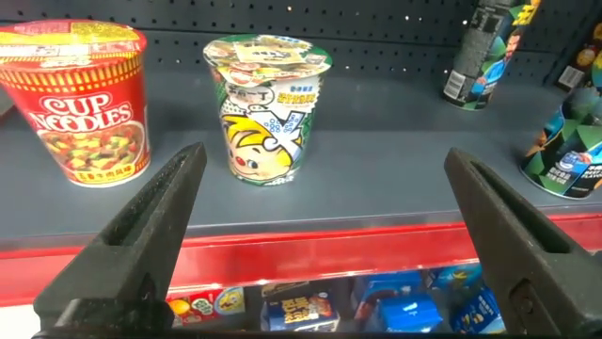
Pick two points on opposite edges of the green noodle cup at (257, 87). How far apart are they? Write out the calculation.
Actual span ≈ 11.7 cm
Edges: (231, 172), (274, 36)
Apparent span = √((274 − 231)² + (172 − 36)²) = 143 px
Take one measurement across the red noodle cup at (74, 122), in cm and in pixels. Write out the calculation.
Actual span ≈ 12.2 cm
Edges: (71, 20), (77, 184)
Apparent span = √((77 − 71)² + (184 − 20)²) = 164 px
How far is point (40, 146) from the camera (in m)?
0.272
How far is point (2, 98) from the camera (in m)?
0.300
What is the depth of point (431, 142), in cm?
35.5
